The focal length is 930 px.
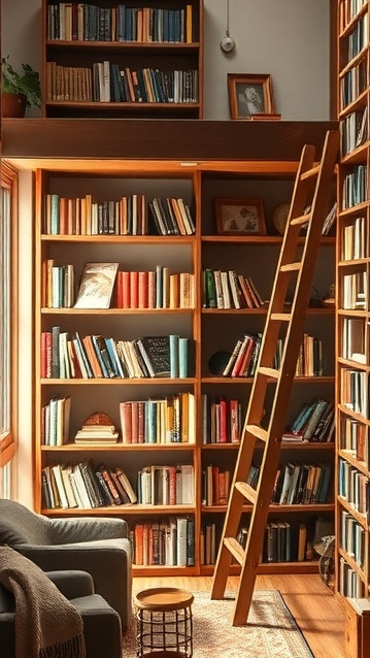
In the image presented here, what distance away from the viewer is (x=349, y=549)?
4907mm

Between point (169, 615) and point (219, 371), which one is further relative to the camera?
point (219, 371)

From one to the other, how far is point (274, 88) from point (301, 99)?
18cm

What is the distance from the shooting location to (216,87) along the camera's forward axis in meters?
5.73

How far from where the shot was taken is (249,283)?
556 centimetres

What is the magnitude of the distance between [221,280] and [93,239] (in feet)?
2.60

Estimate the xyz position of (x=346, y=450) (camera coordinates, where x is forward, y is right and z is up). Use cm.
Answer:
(498, 87, -65)

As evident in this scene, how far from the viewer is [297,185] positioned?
16.1 ft

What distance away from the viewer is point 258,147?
5.02 meters

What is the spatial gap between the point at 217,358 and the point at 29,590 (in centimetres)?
245

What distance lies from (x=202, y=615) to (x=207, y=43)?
3371 millimetres

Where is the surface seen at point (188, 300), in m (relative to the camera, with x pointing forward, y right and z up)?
(5.52, 0.02, 0.17)

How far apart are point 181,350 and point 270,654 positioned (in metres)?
1.89

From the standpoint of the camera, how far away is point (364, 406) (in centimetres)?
452

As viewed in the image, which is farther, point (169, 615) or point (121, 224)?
point (121, 224)

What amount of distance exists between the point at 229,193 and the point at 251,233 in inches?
13.0

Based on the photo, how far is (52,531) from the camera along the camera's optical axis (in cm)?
463

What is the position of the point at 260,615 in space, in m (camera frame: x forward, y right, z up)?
(4.79, 0.39, -1.46)

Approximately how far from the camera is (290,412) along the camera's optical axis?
19.1ft

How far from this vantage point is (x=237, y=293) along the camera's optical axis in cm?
554
